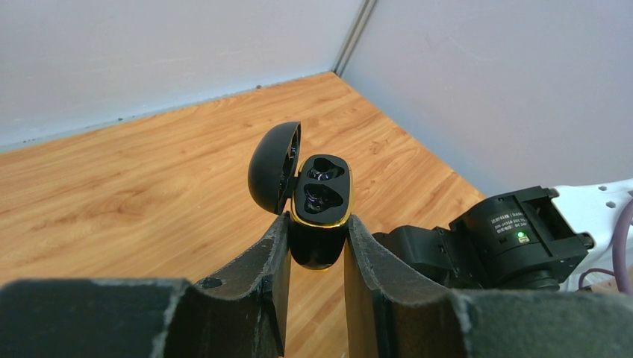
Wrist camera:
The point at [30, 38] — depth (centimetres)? roughly 38.0 centimetres
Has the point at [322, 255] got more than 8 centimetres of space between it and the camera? yes
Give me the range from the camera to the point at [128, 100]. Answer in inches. roughly 21.1 inches
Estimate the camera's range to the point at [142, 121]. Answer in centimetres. roughly 54.3 centimetres
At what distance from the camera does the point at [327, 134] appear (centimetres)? roughly 72.8 centimetres
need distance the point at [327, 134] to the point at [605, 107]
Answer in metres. roughly 0.570 metres
